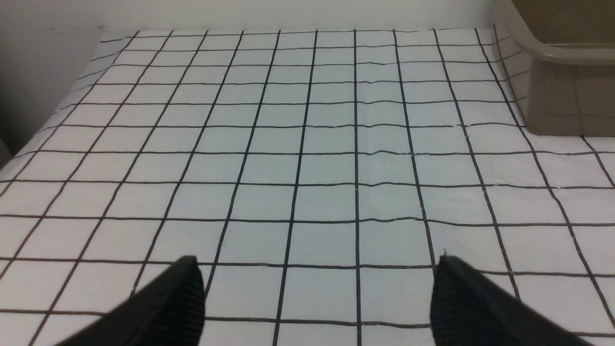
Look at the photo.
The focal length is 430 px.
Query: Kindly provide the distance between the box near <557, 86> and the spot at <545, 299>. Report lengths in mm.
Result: 162mm
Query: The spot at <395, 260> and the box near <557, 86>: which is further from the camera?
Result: The box near <557, 86>
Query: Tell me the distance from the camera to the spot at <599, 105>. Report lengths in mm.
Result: 335mm
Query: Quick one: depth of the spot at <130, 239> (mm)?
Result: 308mm
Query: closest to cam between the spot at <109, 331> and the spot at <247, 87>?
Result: The spot at <109, 331>
